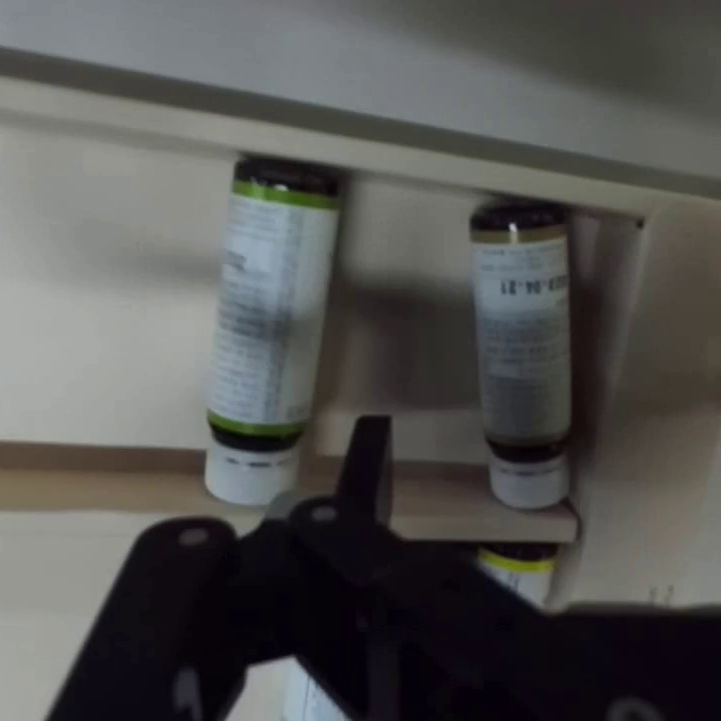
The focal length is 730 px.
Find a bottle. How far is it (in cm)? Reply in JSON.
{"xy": [284, 201], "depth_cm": 16.0}
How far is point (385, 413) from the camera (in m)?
0.20
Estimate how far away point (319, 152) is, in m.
0.15
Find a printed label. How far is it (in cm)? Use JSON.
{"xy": [279, 246], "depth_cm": 16.4}
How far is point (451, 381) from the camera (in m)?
0.20
